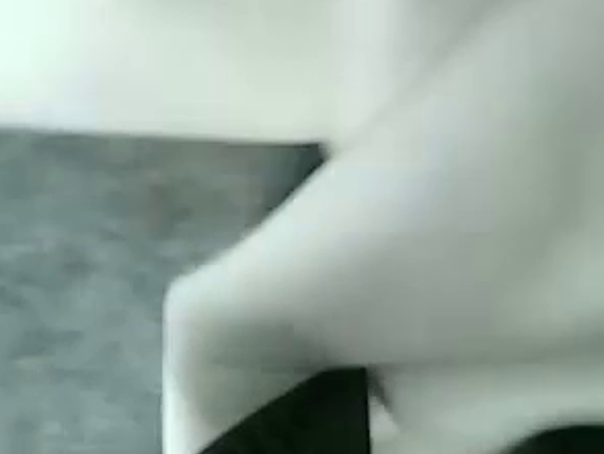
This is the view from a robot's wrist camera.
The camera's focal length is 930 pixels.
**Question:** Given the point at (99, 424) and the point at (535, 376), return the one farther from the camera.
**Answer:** the point at (99, 424)

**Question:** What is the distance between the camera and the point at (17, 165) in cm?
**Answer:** 13.8 centimeters

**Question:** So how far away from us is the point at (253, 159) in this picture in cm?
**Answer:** 13.1 centimeters

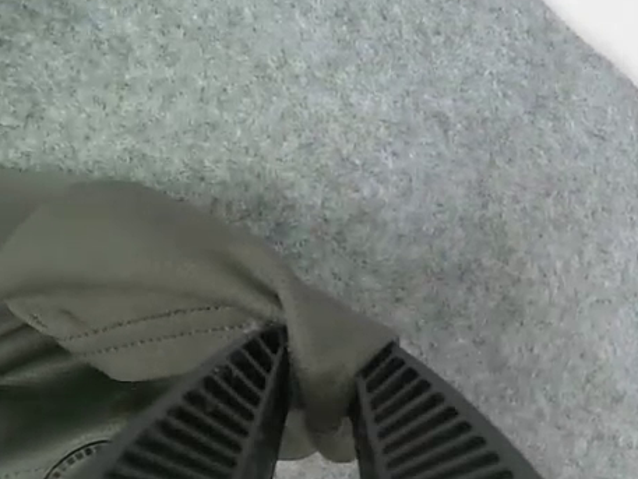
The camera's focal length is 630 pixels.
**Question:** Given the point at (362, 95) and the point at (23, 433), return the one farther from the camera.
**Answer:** the point at (362, 95)

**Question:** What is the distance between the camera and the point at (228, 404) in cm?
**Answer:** 10.7 centimeters

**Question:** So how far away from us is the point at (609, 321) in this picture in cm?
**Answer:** 32.1 centimeters

